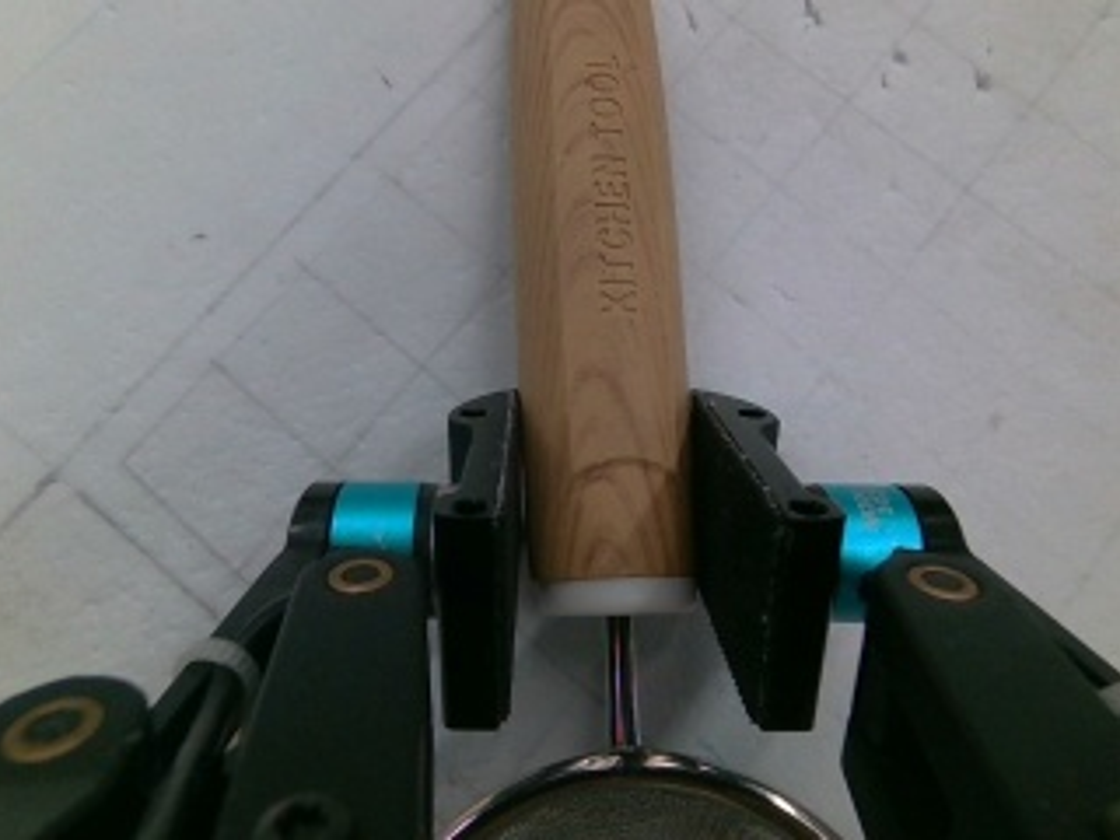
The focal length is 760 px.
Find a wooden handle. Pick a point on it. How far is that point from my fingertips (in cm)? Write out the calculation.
Where the fingertips would meet: at (601, 463), depth: about 11.2 cm
Wooden handle: at (600, 344), depth: about 8.3 cm
Ahead = object depth - fingertip depth = 8.3 - 11.2 = -2.9 cm
Right of the fingertips: about -0.3 cm
Down from the fingertips: about -1.5 cm
Distance = sqrt(ahead^2 + right^2 + down^2) = sqrt((-2.9)^2 + (-0.3)^2 + (-1.5)^2) = 3.3 cm
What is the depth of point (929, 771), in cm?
6.0
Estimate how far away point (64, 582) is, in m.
0.10
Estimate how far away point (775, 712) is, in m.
0.07
